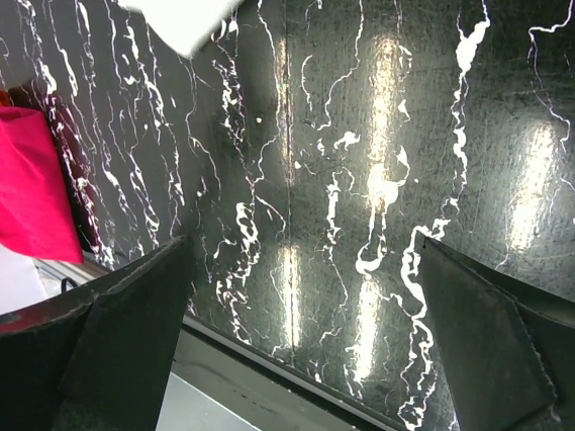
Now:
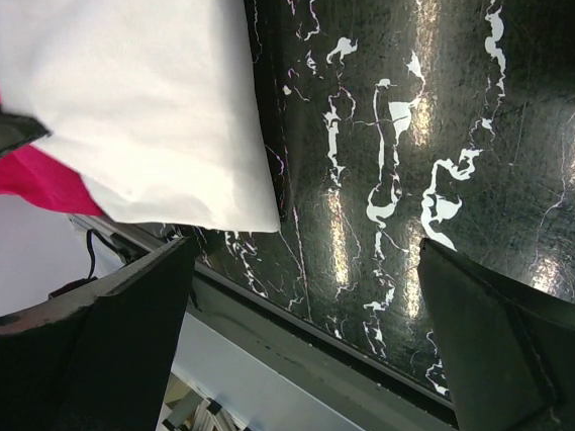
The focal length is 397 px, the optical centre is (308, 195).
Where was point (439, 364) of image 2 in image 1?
[410, 401]
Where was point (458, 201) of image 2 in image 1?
hidden
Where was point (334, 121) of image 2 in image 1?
[335, 192]
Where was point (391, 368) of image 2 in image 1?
[365, 410]
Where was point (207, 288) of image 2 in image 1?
[187, 337]
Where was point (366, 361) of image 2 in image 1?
[341, 406]
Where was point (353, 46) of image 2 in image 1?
[356, 138]
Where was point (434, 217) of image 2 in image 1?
[411, 270]
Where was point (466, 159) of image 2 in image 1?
[438, 226]
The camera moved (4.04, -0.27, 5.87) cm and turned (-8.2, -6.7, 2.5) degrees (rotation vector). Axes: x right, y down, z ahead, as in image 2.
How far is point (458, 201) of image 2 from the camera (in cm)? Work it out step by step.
In image 1: hidden, so can't triangulate
Estimated depth ≈ 22.6 cm
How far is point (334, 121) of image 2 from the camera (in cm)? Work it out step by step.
In image 1: (335, 192)
Lens distortion: small
Corrected for the turn = (335, 192) rotated by (8.2, 6.7, -2.5) degrees = (381, 132)
Shift in x = 381 − 334 = 47 px
Pixels from centre = 381 − 308 = 73 px
Depth = (focal length × move right − pixels from centre × move ahead) / shift = (397 × 4.04 − 73 × 5.87) / 47 = (1603.88 − 428.51) / 47 = 1175.37 / 47 = 25.0 cm
